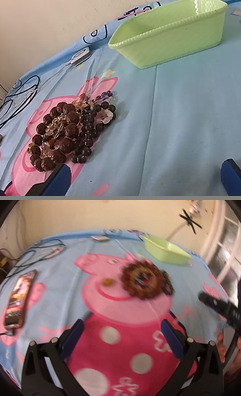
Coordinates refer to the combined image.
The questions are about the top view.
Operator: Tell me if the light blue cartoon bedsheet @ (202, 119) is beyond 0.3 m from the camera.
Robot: No
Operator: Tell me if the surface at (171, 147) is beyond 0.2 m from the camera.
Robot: No
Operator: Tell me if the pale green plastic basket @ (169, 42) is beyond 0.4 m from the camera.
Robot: No
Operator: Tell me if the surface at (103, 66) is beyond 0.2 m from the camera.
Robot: Yes
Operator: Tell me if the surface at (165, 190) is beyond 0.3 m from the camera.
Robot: No
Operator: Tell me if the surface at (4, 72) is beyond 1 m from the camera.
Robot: No
